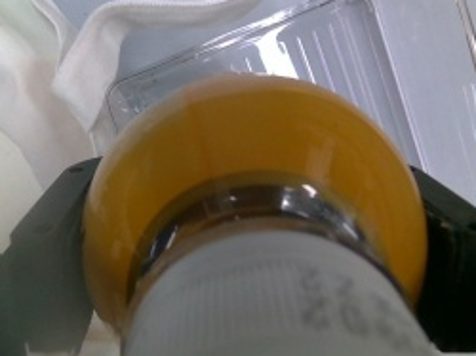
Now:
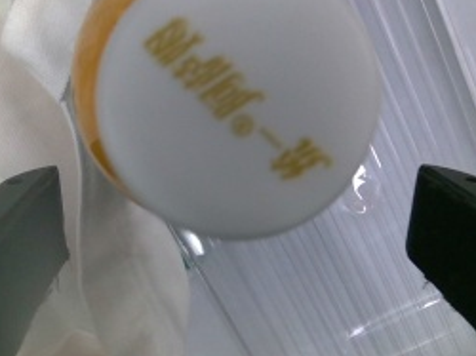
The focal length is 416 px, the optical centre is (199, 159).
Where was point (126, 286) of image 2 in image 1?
hidden
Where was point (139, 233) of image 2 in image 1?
hidden
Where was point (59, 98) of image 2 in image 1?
[89, 129]
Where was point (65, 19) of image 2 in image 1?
[99, 73]
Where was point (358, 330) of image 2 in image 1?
hidden
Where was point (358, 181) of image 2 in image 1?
hidden
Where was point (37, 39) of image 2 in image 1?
[77, 87]
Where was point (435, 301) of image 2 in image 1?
hidden
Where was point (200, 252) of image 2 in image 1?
hidden
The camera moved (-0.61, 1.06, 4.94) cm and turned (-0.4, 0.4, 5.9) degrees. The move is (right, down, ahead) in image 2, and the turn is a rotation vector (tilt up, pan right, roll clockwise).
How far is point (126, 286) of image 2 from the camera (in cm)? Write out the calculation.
Match in image 1: hidden, so can't triangulate
Depth by eye ≈ 15.4 cm
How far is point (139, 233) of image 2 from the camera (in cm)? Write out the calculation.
Match in image 1: hidden, so can't triangulate
Depth by eye ≈ 16.0 cm
